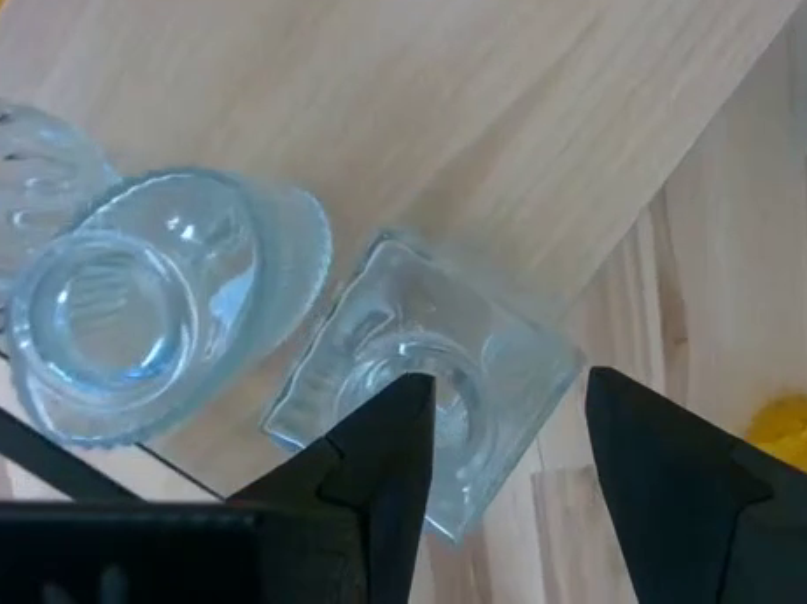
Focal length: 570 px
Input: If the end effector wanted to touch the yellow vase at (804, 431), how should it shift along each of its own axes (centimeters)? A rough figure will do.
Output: The fingertips will meet the yellow vase at (804, 431) after a gripper-frame move of 18 cm right, 13 cm down and 18 cm forward.
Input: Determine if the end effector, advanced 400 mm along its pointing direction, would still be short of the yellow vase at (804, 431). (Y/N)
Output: N
